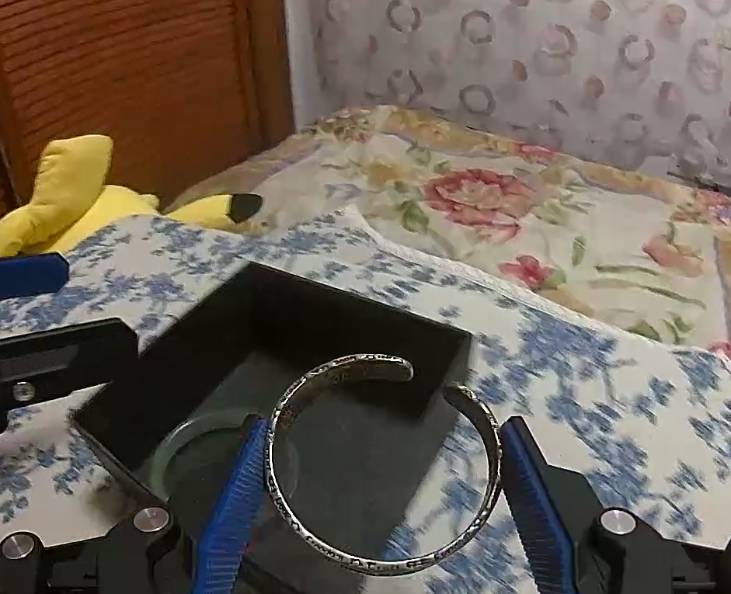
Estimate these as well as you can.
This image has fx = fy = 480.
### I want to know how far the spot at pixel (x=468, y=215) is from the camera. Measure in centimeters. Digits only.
96.1

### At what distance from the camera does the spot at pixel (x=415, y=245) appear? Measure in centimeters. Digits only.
86.4

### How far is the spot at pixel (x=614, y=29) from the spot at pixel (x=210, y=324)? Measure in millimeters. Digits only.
1892

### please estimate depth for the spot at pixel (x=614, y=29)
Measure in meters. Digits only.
1.440

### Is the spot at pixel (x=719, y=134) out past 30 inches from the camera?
Yes.

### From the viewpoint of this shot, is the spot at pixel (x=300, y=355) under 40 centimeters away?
Yes.

